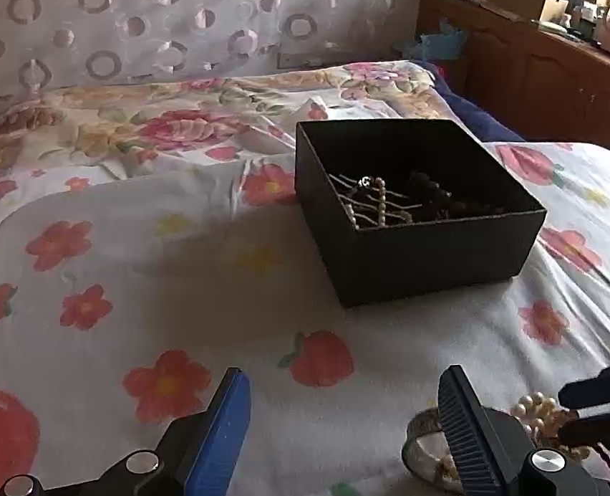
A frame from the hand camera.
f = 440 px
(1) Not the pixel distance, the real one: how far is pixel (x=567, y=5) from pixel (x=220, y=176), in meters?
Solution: It comes to 1.949 m.
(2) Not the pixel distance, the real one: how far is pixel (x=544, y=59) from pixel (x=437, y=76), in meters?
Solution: It comes to 0.511 m.
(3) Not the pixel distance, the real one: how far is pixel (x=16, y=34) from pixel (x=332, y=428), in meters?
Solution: It comes to 2.074 m.
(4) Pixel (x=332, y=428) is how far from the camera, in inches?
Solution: Estimated at 7.7 in.
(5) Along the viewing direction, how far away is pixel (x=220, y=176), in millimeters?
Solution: 356 mm.
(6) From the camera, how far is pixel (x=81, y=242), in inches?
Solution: Maybe 11.4 in.
